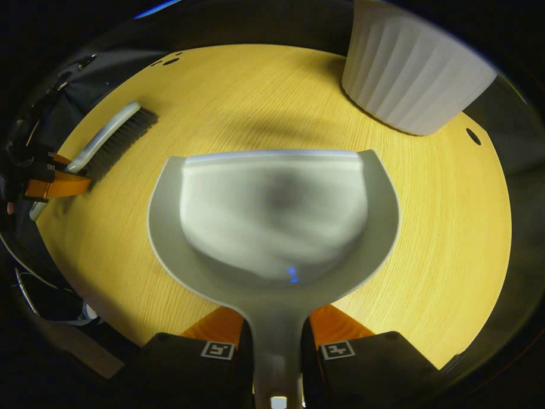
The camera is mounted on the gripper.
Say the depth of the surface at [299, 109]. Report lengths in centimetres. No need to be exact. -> Around 24 cm.
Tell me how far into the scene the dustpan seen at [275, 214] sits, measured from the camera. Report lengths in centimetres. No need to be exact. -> Looks like 17 cm.
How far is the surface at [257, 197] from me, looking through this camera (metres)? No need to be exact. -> 0.18 m.
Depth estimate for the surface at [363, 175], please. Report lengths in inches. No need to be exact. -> 7 in.
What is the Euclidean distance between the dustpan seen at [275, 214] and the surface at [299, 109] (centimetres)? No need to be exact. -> It's about 18 cm.
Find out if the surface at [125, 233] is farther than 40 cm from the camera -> no
